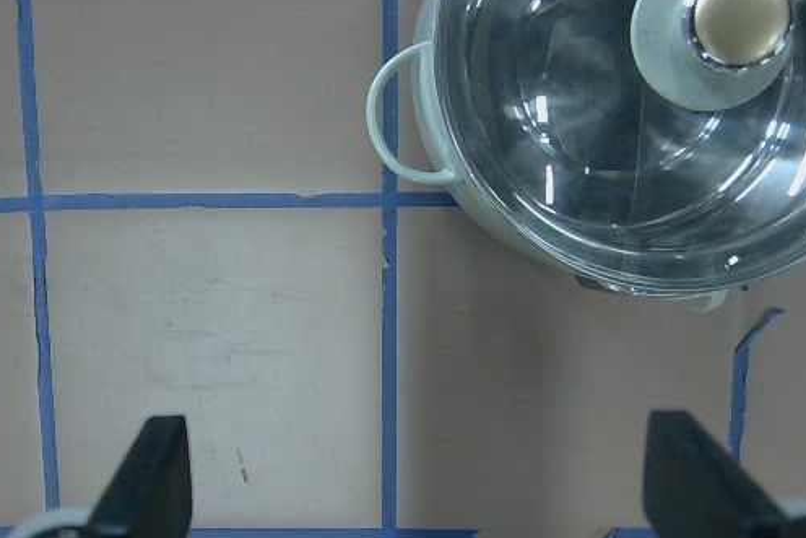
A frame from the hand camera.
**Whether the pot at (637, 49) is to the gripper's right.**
yes

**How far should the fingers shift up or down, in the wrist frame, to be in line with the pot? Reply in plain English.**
Shift 8.7 centimetres up to line up.

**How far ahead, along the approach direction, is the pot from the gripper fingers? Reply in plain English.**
19.5 centimetres from the fingertips.

